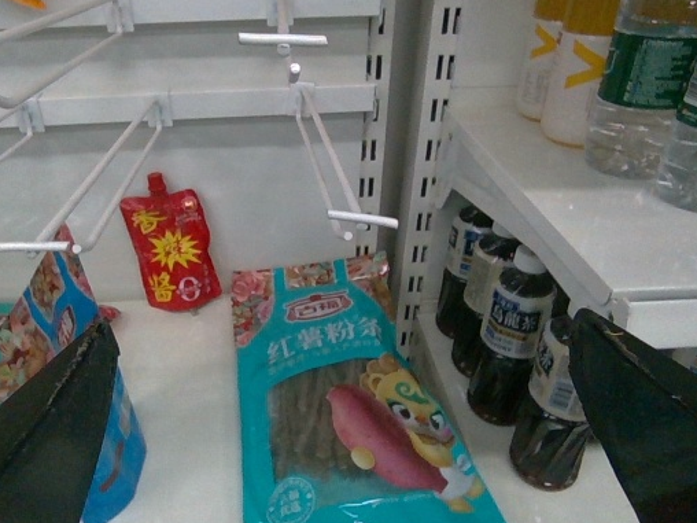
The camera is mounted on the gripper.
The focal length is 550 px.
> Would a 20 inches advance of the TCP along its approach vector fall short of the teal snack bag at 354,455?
No
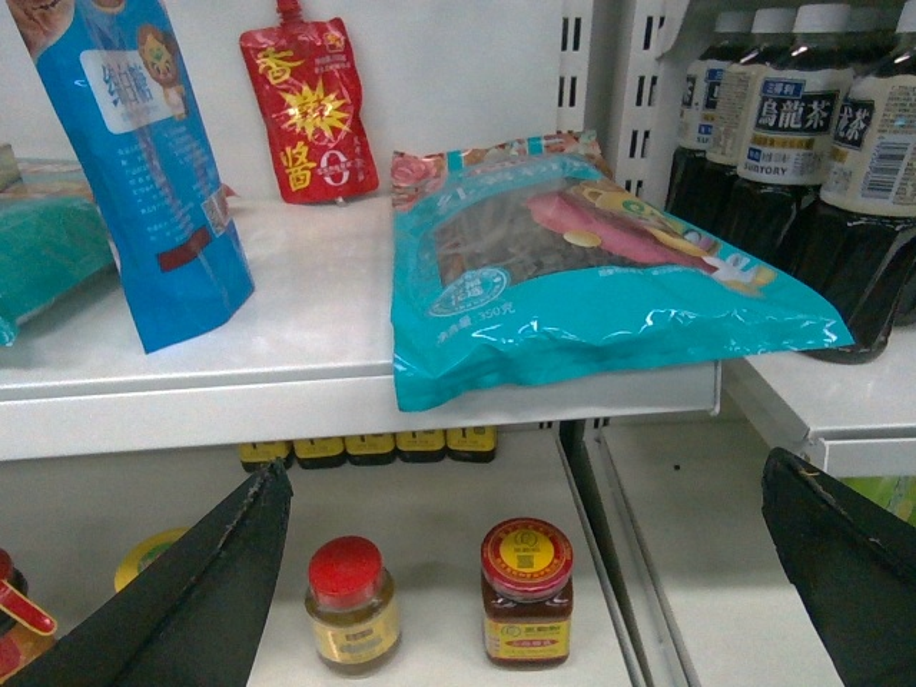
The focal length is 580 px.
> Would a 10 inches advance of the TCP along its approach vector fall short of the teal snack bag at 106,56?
No
